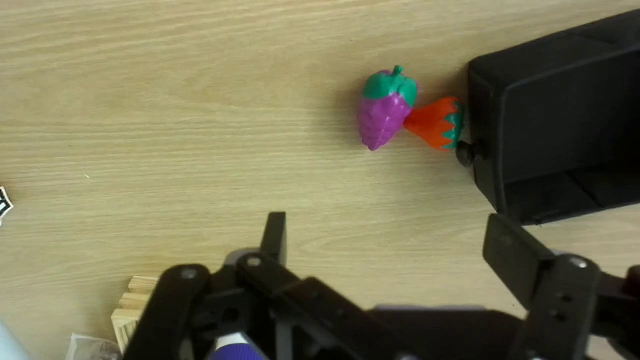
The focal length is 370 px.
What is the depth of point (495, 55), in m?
0.303
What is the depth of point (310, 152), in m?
0.361
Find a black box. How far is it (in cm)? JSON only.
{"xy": [554, 86], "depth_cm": 32.1}
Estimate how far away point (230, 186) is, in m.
0.384
